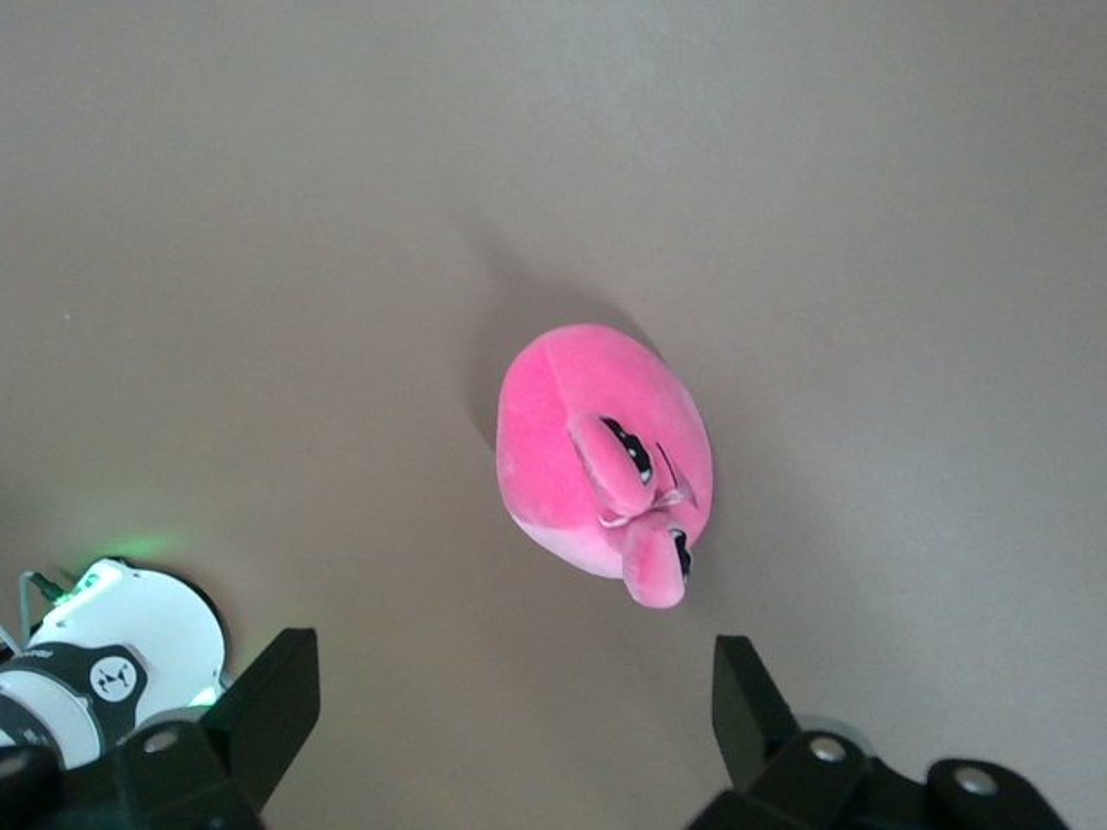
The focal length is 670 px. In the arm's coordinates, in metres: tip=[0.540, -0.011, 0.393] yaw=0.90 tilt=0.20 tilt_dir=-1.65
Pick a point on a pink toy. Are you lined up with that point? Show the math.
Pink toy: pixel (601, 436)
Spot straight below the gripper: (602, 463)
Error right in the picture ~ -0.002 m
Error up in the picture ~ 0.012 m
Picture right, in the arm's axes = (cos(yaw), sin(yaw)) = (cos(0.90), sin(0.90)) = (0.622, 0.783)
Picture up, in the arm's axes = (-sin(yaw), cos(yaw)) = (-0.783, 0.622)
Move = error right * picture right + error up * picture up = -0.002 * (0.622, 0.783) + 0.012 * (-0.783, 0.622) = (-0.011, 0.006) m
Goal = tip + move = (0.540, -0.011) + (-0.011, 0.006) = (0.529, -0.005) m
Distance to move = sqrt((-0.011)**2 + 0.006**2) = 0.013 m
Lined up (within 0.02 m)? 0.013 < 0.02, so yes
